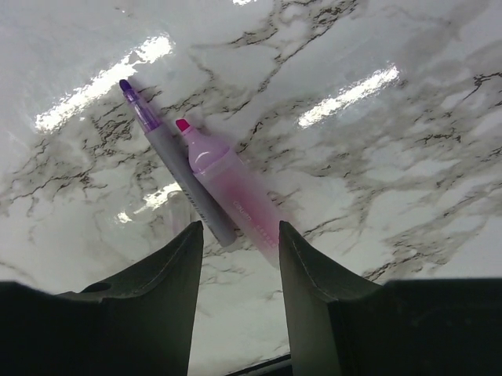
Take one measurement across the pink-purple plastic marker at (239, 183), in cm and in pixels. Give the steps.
Physical size ≈ 2.2 cm
Opposite edges: (218, 202), (251, 174)
Apparent size = sqrt((251 - 218)^2 + (202 - 174)^2) = 43 px
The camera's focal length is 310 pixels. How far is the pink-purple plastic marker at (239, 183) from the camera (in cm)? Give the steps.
Distance = focal length * physical size / apparent size = 310 * 2.2 / 43 = 15.9 cm
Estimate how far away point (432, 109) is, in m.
0.152
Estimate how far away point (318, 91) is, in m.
0.148
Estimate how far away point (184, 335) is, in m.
0.106
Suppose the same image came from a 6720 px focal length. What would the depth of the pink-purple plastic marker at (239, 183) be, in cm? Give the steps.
Distance = focal length * physical size / apparent size = 6720 * 2.2 / 43 = 343.8 cm
